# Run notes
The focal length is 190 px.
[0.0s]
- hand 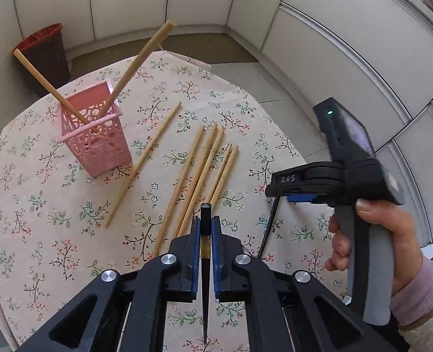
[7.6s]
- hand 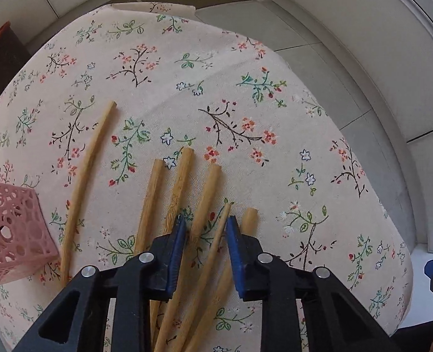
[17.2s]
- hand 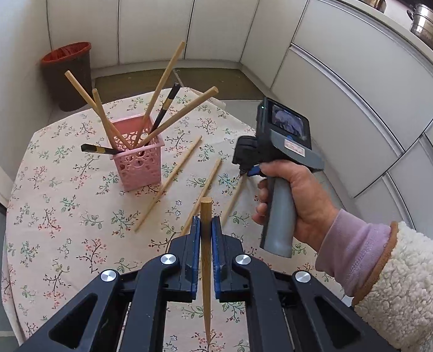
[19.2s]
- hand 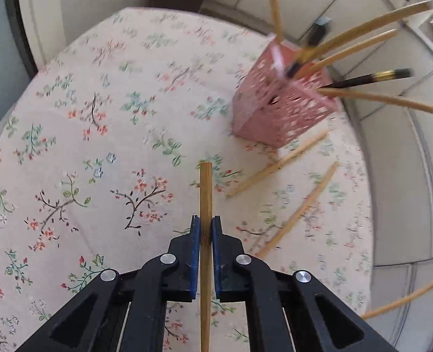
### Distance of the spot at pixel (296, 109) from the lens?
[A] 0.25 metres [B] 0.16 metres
[B]

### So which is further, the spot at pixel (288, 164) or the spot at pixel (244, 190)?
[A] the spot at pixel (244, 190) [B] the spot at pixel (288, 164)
[B]

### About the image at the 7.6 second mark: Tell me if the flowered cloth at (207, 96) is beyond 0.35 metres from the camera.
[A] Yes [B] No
[B]

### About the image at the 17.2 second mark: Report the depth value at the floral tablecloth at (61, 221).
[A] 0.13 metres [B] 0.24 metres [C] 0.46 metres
[B]

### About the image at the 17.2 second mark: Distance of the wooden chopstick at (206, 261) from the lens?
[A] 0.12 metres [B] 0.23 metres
[A]

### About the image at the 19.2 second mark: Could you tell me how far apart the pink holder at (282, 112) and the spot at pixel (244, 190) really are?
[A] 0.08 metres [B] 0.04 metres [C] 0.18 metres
[A]

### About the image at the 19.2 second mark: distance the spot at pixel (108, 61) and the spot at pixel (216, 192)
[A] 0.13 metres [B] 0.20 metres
[B]

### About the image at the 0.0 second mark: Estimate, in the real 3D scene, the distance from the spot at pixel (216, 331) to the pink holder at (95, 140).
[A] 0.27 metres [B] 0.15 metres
[A]

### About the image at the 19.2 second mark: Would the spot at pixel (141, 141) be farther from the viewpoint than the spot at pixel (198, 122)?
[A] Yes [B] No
[B]

